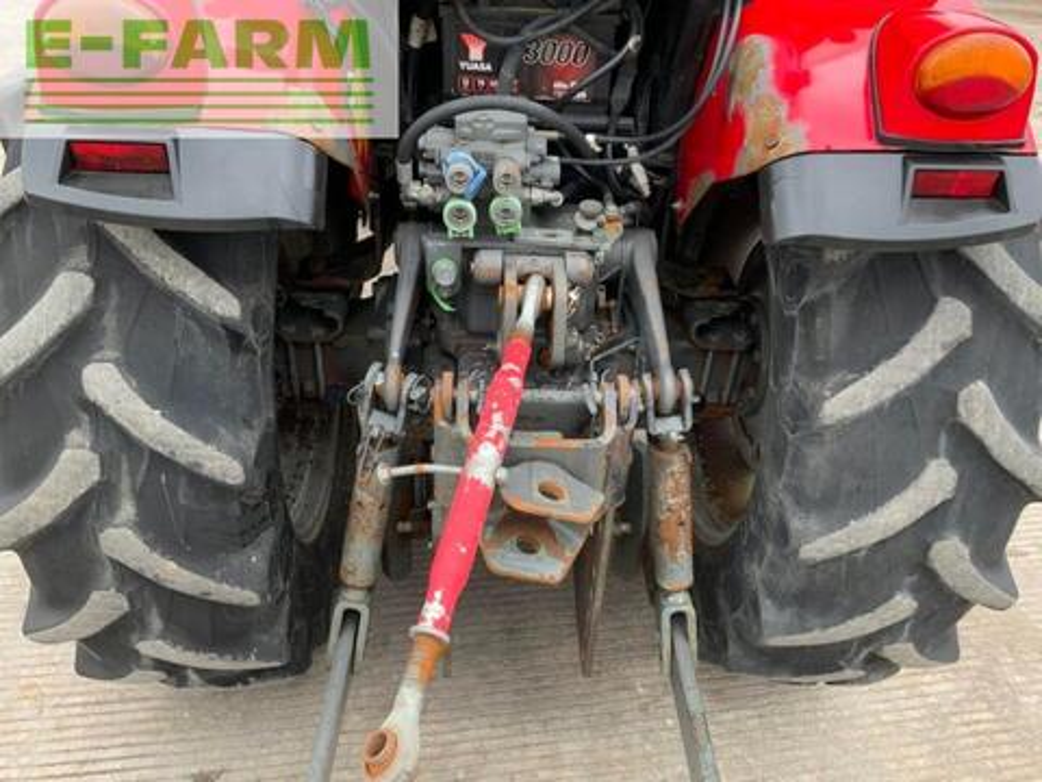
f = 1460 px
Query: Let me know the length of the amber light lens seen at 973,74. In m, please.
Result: 0.17 m, roughly.
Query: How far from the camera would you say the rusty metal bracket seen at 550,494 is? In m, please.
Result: Approximately 2.37 m.
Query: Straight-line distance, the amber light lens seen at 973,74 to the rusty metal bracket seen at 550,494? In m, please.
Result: Roughly 0.91 m.
